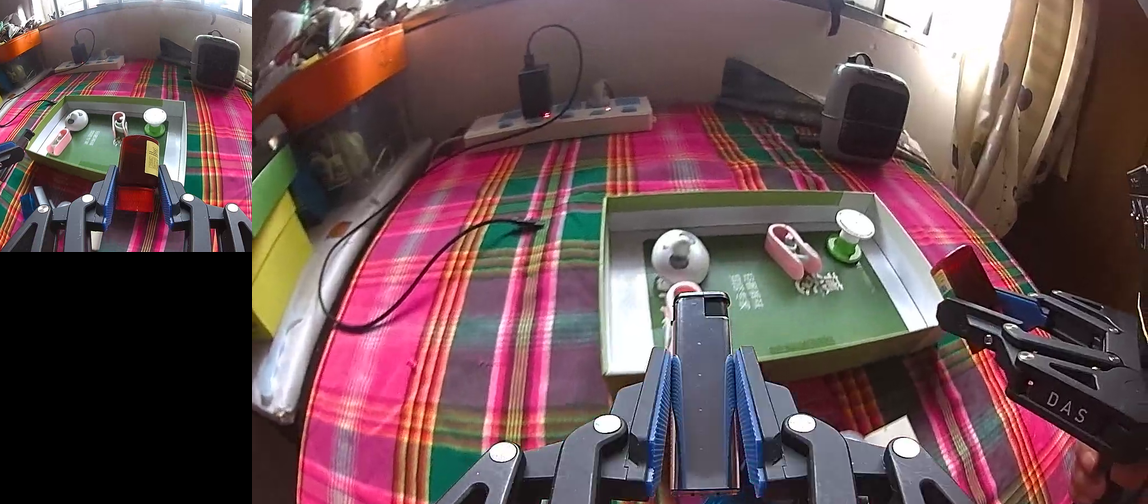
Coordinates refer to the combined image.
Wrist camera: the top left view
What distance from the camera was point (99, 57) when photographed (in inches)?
19.30

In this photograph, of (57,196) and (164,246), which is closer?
(164,246)

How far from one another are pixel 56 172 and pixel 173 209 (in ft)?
0.63

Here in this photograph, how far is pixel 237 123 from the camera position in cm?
23.2

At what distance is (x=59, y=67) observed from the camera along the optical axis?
0.50m

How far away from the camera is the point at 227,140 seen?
209 millimetres

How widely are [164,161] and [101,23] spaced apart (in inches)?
20.19

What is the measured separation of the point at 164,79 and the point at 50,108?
300 mm

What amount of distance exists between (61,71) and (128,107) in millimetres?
364

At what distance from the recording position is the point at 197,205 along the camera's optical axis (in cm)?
6.6

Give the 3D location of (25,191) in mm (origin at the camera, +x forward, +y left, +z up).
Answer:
(183, 162, -102)

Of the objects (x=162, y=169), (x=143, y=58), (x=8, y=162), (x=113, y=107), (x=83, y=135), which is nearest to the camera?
(x=162, y=169)

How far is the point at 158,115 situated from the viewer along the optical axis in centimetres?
21.7

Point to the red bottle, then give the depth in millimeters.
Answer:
(139, 160), 102 millimeters

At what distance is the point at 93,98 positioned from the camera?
0.28 metres

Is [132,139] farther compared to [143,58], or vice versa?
[143,58]

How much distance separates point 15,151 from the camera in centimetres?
14.0

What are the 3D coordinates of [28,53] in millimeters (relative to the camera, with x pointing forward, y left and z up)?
(483, 418, 312)
